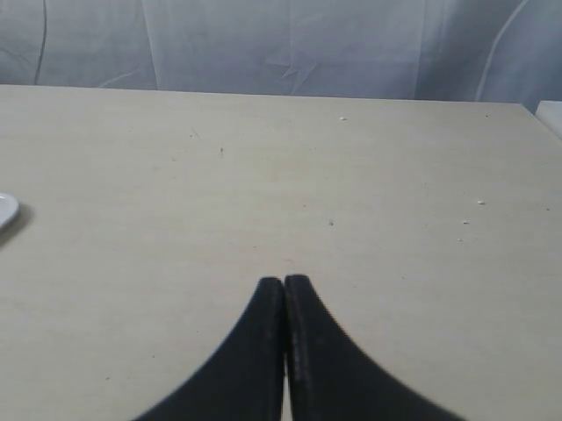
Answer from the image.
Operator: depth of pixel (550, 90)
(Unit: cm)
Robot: about 72.9 cm
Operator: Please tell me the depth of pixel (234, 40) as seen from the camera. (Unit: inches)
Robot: about 29.0 in
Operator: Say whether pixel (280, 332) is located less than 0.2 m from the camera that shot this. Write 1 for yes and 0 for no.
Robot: 1
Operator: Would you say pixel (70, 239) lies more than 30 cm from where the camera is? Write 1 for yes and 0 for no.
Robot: 1
